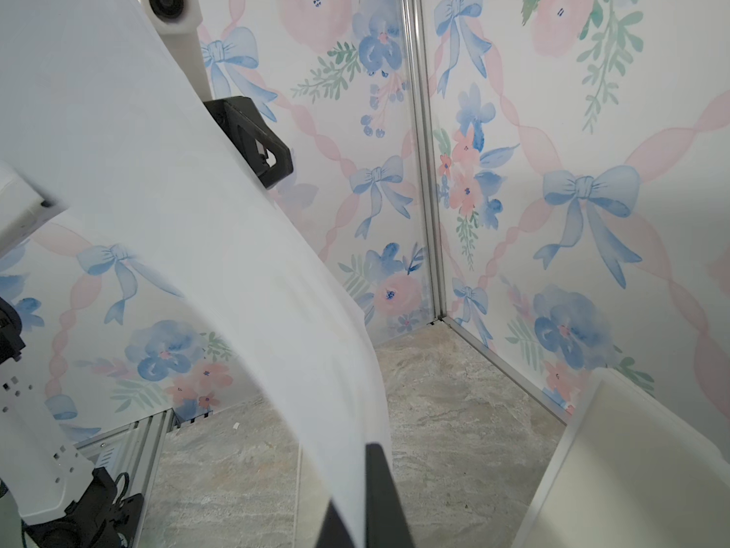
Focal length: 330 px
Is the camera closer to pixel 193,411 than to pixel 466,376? No
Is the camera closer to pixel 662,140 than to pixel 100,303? Yes
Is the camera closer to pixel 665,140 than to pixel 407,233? Yes
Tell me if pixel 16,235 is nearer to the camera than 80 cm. Yes
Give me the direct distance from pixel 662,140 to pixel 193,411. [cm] 98.8
